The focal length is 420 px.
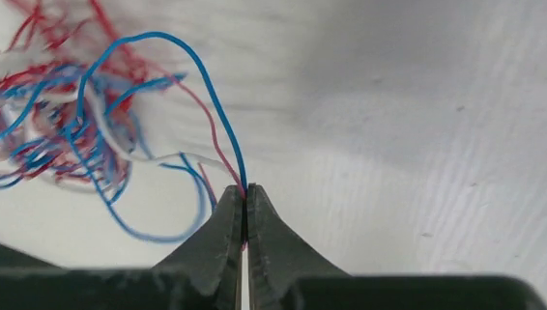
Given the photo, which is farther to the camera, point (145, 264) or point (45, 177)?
point (145, 264)

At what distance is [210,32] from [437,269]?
157mm

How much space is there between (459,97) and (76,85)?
0.170 metres

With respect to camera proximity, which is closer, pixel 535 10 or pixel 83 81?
pixel 535 10

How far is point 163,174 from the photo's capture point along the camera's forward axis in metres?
0.239

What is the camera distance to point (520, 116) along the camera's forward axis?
0.145 m

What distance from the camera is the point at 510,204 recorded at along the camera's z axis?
170mm

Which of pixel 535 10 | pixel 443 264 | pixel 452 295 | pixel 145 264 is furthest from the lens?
pixel 145 264

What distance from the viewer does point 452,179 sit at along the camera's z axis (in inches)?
6.77

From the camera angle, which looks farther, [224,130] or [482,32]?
[224,130]

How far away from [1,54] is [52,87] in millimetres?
42

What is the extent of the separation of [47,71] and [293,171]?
0.132m

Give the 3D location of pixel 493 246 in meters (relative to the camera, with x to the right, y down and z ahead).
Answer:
(0.095, 0.040, 0.188)

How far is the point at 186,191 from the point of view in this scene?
242 millimetres

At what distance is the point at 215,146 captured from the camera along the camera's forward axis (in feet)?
0.684

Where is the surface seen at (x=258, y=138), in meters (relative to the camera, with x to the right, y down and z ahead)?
(-0.008, -0.008, 0.195)

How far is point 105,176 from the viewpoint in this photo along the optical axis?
0.795 ft

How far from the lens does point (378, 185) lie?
188 mm

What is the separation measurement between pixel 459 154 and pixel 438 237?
1.99 inches

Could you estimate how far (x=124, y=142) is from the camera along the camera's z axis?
0.221m

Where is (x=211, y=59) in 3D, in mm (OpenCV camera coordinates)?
(-27, -41, 174)

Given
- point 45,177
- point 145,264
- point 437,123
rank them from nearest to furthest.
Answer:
point 437,123 → point 45,177 → point 145,264

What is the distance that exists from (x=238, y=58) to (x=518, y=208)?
0.415ft
